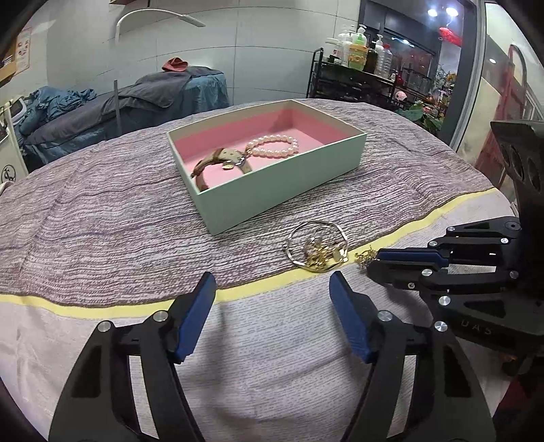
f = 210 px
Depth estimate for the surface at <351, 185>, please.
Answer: About 224 mm.
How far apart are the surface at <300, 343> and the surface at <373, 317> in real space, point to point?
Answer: Estimated: 59 mm.
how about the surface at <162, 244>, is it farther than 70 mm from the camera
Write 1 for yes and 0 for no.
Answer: 1
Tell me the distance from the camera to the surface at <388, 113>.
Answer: Approximately 438 mm.
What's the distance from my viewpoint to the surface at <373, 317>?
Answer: The camera is 73 mm from the surface at <373, 317>.
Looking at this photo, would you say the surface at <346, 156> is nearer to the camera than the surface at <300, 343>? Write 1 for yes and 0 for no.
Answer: 0
